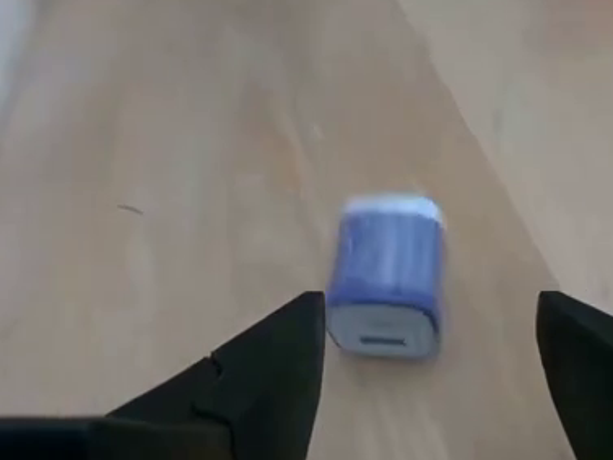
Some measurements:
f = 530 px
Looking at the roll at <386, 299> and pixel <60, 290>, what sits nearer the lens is the roll at <386, 299>.
